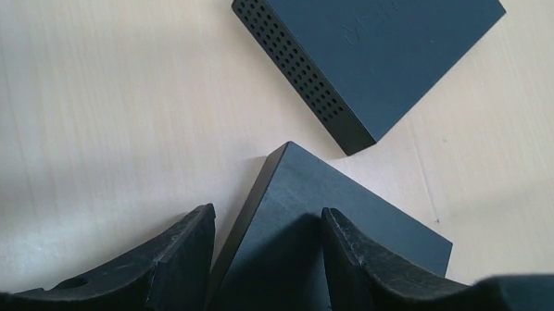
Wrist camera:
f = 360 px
Measured along the approach axis, the fingertips are short of the black TP-Link switch by 9.6 centimeters.
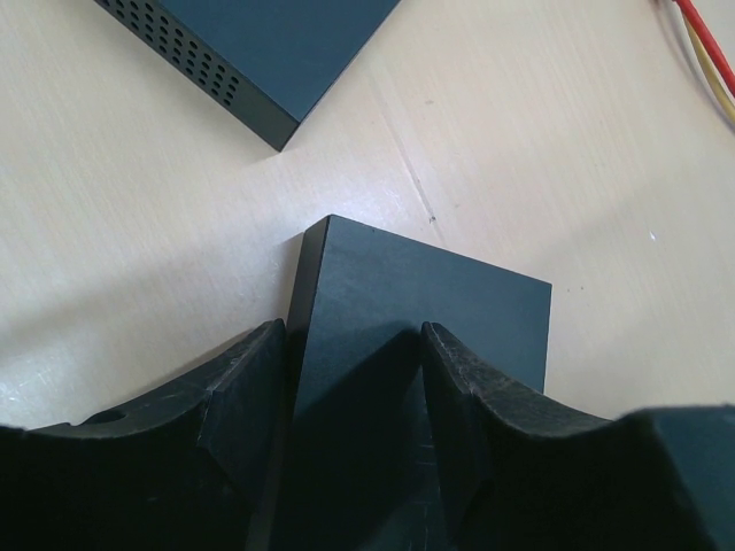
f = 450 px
Measured along the approach axis, the fingertips are short of the black TP-Link switch by 6.0 centimeters.
